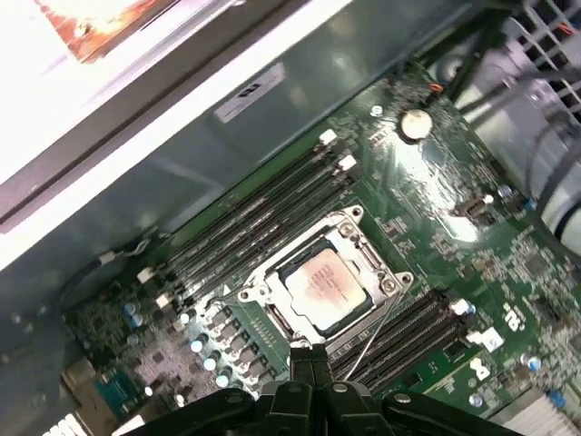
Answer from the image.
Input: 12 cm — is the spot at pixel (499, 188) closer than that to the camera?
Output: no
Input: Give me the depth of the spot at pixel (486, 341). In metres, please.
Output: 0.239 m
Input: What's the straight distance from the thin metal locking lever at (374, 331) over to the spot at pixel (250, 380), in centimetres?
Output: 9.0 cm
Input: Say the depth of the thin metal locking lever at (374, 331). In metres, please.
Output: 0.240 m
